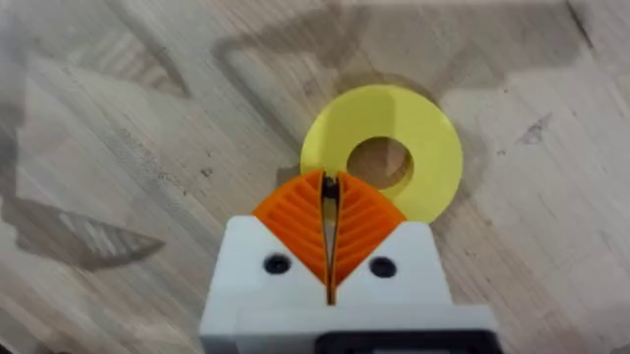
camera to the yellow disc distance pls
(Unit: inches) Number only. -> 8.5
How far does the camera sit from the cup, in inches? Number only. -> not in this picture
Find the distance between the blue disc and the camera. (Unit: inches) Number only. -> blue disc not found
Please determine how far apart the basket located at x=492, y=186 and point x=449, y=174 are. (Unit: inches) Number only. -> not in view
